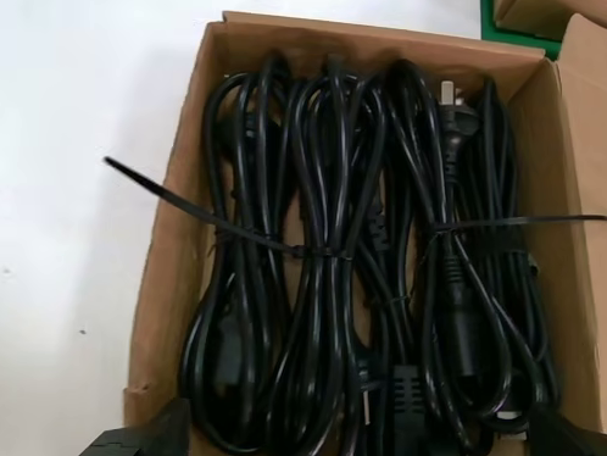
In the actual world, point x=106, y=92 is how far from point x=333, y=124, in cm? Roughly is fine.

Roughly 15cm.

Between point x=106, y=92 and point x=527, y=256, which is further from where the shot was taken?

That would be point x=106, y=92.

Need depth of point x=128, y=32 from the camera. [cm] Roughly is fine.

Roughly 30cm.

Tell me the distance from the camera to point x=423, y=204. [cm] Roughly is fine.

That's 25cm.

In this picture, how far from the camera is point x=513, y=454, in cm? Roughly is fine.

That's 24cm.

